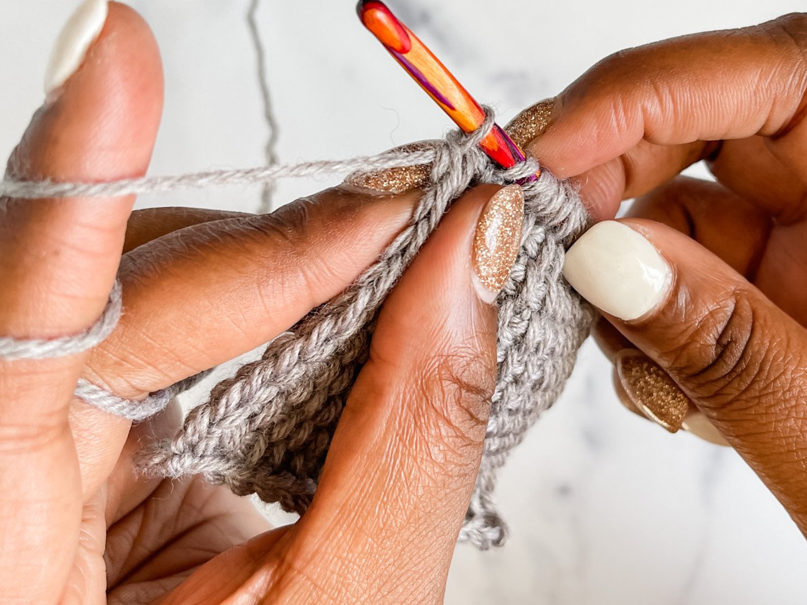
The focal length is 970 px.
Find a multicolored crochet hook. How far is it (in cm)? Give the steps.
Location: (435, 80)
Edge pixels: (360, 0), (532, 179)
Apparent size = √((532 − 360)² + (179 − 0)²) = 248 px
True size ≈ 4.0 cm
Depth = focal length × true size ÷ apparent size = 970 × 4.0 ÷ 248 = 15.6 cm
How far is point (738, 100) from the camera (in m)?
0.186
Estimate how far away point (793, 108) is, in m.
0.185
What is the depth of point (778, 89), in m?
0.184
